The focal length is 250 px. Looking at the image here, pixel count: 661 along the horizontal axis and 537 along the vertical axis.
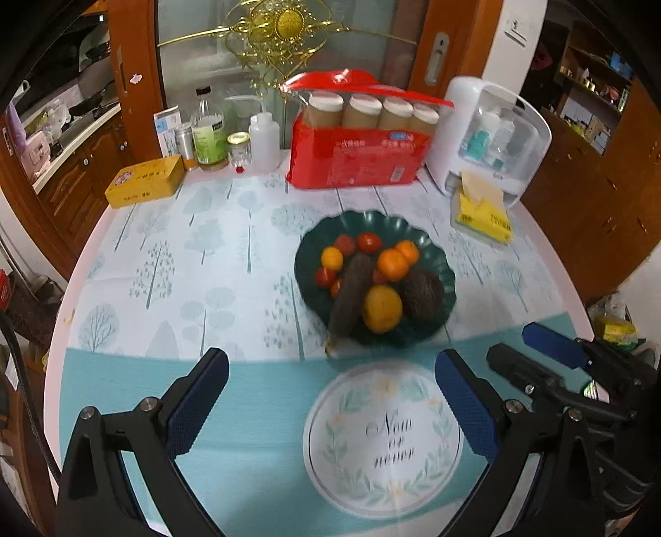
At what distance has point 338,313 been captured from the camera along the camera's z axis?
277 mm

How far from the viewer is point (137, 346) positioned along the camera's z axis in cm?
26.9

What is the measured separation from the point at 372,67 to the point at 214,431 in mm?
764

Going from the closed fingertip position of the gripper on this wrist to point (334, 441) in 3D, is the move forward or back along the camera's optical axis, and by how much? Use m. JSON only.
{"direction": "forward", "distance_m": 0.114}

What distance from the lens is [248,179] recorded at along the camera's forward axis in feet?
1.584

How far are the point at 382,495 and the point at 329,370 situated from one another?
0.173m

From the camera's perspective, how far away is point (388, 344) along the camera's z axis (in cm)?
29.5

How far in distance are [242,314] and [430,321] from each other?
25.4cm

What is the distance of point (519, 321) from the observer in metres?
0.360

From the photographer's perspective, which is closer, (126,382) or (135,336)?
(126,382)

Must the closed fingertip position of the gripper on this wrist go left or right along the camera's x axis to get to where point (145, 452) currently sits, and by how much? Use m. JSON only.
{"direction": "left", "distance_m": 0.049}

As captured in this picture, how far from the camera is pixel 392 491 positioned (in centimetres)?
21.1

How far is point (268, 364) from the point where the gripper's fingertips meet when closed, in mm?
186

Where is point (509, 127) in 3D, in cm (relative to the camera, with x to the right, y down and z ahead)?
(44.5, -37.6, 42.3)

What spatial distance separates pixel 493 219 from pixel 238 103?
0.577 metres

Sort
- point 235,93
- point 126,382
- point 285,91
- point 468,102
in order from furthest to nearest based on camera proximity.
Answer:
point 235,93
point 468,102
point 285,91
point 126,382

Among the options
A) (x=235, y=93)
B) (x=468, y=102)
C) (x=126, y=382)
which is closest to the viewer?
(x=126, y=382)

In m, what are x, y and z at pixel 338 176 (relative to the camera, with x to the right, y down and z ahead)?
(0.017, -0.197, 0.456)

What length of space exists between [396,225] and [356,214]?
71 mm

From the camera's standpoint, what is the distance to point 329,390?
0.915 ft

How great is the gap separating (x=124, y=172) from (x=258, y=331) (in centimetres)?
52.2

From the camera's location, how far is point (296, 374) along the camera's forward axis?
0.285 metres

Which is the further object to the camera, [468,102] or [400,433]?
[468,102]

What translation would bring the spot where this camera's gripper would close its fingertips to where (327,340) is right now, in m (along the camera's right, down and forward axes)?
(-0.002, 0.041, 0.184)

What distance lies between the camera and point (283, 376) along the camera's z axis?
283 mm

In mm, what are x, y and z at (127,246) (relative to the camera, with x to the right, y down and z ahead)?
(-370, -61, 357)
